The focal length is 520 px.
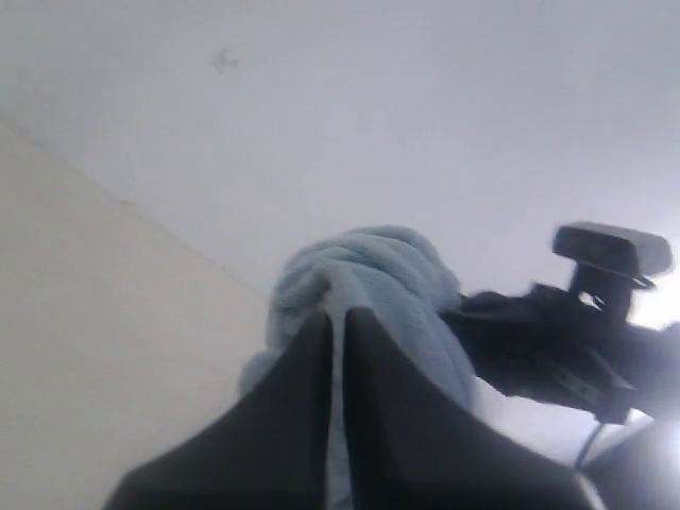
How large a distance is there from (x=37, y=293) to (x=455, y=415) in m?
0.488

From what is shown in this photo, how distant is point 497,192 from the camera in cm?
85.9

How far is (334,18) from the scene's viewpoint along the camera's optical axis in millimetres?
631

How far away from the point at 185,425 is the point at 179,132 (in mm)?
354

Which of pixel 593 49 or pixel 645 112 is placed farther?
pixel 645 112

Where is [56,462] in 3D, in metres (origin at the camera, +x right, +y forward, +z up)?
(-0.198, 0.373, -0.163)

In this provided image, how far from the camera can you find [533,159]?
82.8 cm

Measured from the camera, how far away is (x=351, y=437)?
0.332 feet

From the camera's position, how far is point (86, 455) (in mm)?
397

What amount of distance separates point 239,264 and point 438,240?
1.108 ft

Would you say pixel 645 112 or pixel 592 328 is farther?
pixel 645 112

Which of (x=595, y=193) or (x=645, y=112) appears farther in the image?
(x=595, y=193)

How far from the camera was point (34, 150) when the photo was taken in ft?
2.061

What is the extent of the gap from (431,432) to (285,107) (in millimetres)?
650

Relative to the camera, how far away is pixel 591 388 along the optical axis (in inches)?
12.33

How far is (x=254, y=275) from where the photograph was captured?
33.53 inches

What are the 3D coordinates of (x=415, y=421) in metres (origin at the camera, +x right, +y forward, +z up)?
(0.010, 0.071, -0.025)
